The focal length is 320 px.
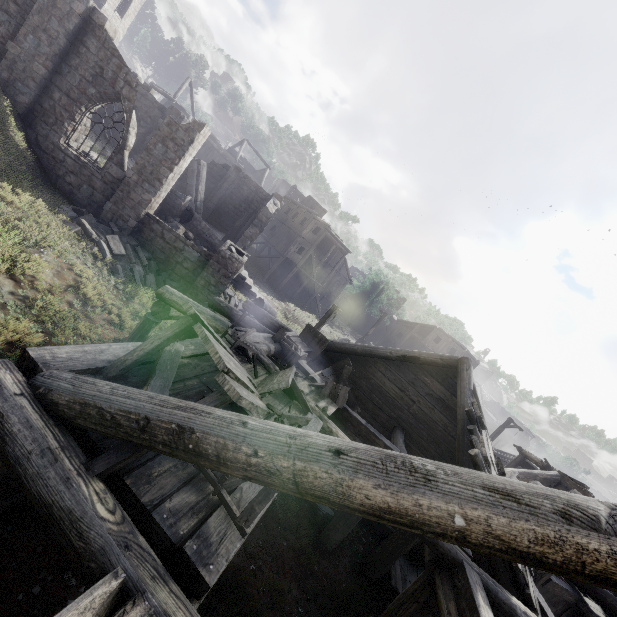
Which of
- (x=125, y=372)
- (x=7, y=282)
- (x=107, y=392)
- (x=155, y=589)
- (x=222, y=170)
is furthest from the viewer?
(x=222, y=170)

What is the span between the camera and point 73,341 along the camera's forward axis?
8.29m

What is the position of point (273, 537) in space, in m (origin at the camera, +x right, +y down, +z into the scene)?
(-0.88, 5.74, 8.03)

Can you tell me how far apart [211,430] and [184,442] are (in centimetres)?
22

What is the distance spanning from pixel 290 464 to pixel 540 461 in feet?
71.7

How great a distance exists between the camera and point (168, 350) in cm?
458

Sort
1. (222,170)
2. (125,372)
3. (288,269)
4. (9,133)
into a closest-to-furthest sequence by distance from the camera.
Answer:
(125,372) < (9,133) < (222,170) < (288,269)

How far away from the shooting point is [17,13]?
11.8 metres

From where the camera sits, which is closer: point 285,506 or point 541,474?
point 285,506

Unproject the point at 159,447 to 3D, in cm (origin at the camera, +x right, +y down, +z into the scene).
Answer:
(-114, 106, 244)

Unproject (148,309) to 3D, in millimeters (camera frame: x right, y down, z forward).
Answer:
(-5945, 28, 11910)

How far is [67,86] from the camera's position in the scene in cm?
1258

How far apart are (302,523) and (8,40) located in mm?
19331

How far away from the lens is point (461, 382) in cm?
969

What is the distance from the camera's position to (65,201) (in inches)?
514

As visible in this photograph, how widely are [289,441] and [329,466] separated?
0.33 m

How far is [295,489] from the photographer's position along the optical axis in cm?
212

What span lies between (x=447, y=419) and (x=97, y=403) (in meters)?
10.5

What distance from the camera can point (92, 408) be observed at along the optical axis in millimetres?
2663

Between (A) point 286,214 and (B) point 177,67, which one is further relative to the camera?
(B) point 177,67

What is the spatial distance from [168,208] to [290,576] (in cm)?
1809

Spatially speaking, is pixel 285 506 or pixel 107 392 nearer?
pixel 107 392

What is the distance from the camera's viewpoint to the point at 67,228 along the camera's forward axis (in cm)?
1171
